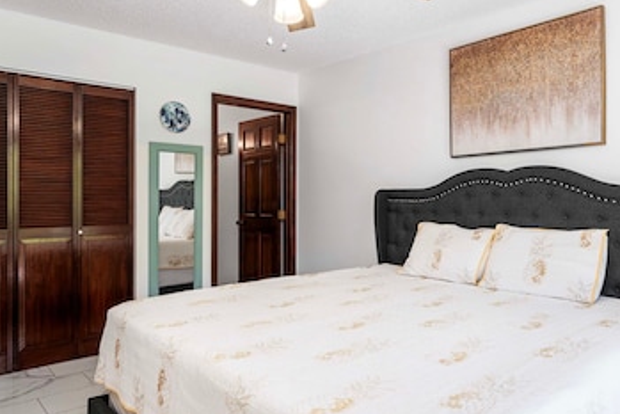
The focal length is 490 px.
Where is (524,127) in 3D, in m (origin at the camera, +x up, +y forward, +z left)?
(0.52, 3.02, -1.39)

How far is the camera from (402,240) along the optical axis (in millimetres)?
3753

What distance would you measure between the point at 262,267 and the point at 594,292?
3654mm

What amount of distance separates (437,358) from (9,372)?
3.28m

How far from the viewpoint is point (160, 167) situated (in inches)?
166

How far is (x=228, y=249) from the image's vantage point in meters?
6.18

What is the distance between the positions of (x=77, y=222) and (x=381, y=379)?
3.13 m

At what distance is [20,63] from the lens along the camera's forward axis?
361cm

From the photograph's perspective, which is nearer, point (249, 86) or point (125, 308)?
point (125, 308)

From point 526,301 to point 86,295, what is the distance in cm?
319

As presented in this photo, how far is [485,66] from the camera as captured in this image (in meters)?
3.25

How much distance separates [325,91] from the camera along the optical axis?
15.4ft

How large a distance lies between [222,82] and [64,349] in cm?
253

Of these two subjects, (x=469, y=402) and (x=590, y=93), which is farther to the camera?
(x=590, y=93)

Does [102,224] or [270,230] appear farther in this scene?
[270,230]

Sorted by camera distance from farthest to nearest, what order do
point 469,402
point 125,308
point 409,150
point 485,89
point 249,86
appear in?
point 249,86
point 409,150
point 485,89
point 125,308
point 469,402

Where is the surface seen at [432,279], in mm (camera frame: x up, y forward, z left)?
(-460, 3014, -784)

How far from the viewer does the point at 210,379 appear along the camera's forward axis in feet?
5.09

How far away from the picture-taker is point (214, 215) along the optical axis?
4.51 m

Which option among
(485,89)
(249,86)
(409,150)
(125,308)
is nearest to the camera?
(125,308)

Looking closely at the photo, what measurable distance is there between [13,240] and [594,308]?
3.70m

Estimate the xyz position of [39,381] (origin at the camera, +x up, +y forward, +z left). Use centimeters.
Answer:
(-117, 346, 179)

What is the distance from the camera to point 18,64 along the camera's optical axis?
11.8 ft
